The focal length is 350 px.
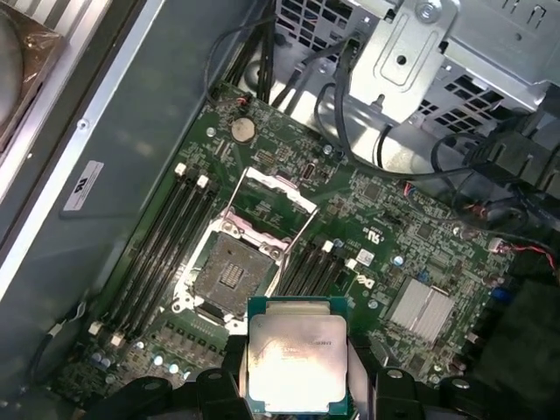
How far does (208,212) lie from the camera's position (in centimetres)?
29.6

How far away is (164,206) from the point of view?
0.959 feet

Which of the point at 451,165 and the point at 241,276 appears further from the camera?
the point at 451,165

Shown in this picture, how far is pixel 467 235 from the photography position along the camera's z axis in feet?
1.005

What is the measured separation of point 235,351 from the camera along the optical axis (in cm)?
13.7

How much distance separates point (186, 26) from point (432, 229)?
24.8 cm

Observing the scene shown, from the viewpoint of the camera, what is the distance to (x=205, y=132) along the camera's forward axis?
296 millimetres

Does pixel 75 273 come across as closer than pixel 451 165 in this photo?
Yes

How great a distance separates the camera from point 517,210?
290 millimetres

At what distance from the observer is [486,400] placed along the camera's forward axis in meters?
0.097

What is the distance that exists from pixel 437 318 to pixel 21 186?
1.006 feet

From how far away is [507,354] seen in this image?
0.861ft

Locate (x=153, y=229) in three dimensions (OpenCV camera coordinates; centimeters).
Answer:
(-10.5, 1.3, 29.3)

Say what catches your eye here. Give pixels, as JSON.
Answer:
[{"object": "cpu cover", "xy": [282, 189]}]

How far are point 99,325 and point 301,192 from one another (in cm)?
19.9

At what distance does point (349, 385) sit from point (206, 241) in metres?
0.182

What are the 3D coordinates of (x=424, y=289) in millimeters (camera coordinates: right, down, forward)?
(127, 65, 298)

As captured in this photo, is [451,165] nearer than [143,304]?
No
